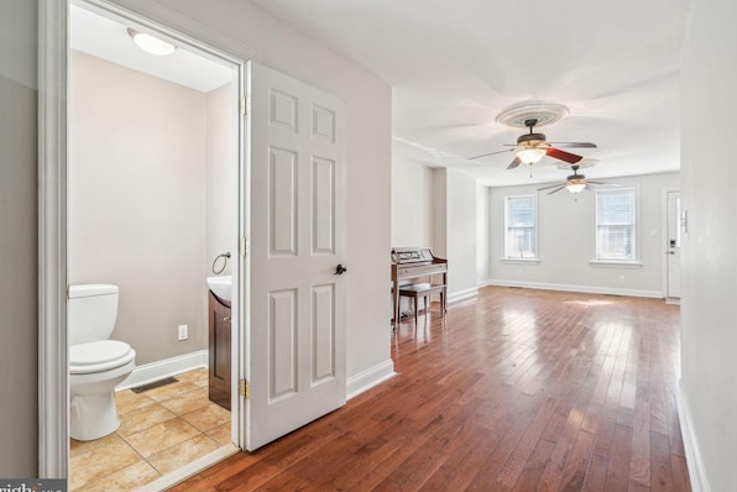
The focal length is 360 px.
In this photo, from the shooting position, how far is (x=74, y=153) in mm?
2557

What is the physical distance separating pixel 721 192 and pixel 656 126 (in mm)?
3531

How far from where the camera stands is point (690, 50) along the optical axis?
6.49 feet

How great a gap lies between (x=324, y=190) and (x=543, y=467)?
1.99m

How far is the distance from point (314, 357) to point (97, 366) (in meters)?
1.20

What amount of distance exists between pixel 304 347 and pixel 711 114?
232 centimetres

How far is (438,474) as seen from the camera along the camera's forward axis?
1.78 m

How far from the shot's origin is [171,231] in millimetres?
3099

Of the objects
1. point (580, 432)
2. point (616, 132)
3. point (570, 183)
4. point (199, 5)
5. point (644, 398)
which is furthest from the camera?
point (570, 183)

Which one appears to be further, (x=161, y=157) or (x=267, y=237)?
(x=161, y=157)

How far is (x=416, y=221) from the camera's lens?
6219 mm

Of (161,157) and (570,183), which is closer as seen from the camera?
(161,157)

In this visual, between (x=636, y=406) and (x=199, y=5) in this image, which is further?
(x=636, y=406)

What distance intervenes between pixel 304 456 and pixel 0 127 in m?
1.90

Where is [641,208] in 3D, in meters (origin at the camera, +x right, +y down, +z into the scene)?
(5.40, -0.75, 6.93)

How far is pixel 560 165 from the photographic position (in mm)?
5703

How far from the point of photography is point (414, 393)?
272 centimetres

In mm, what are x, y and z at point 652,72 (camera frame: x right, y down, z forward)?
(2202, -1349, 2700)

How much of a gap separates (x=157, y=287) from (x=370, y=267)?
178 centimetres

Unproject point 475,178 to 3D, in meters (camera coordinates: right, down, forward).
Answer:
(2.28, -1.44, 7.50)

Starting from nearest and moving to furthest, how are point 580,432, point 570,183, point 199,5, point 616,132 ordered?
point 199,5
point 580,432
point 616,132
point 570,183

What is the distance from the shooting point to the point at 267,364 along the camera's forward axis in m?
2.04

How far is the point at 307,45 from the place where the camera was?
2.31 metres
